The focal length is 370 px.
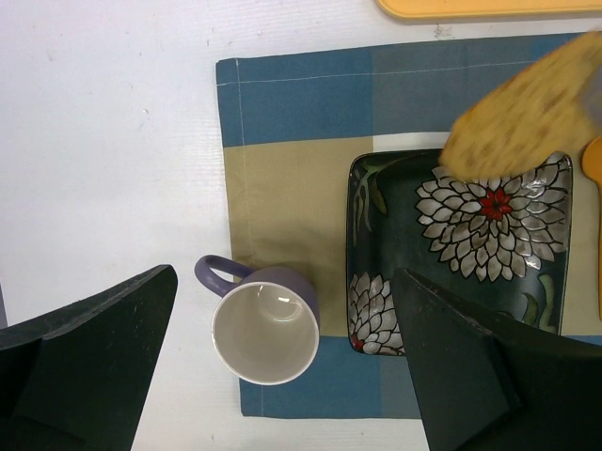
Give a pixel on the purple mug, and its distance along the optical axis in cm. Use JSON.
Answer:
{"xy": [265, 334], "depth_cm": 34.0}

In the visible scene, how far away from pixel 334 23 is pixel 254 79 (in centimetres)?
8.8

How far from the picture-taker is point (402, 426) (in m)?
0.382

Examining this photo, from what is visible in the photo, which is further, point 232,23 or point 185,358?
point 185,358

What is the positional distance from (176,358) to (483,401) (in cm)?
37.5

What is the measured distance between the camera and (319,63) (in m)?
0.338

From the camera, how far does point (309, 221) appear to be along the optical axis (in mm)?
357

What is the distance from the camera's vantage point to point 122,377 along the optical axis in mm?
107

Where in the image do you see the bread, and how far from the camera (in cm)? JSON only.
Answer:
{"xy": [532, 109], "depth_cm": 21.0}

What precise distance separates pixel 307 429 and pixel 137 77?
1.321 feet

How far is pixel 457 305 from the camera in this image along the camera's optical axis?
10.0 centimetres

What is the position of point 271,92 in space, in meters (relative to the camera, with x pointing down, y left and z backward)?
(-0.131, 0.024, -0.345)

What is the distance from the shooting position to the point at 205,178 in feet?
1.194

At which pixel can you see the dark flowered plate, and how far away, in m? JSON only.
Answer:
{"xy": [396, 217], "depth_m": 0.343}

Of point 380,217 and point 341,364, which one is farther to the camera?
point 341,364

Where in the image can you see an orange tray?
[488,7]

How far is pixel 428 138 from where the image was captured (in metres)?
0.337

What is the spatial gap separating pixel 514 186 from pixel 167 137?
32.8cm

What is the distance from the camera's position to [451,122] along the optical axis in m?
0.333

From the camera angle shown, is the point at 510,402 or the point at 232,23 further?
the point at 232,23

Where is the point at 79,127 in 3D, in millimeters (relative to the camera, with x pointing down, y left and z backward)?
(-106, 220, -368)
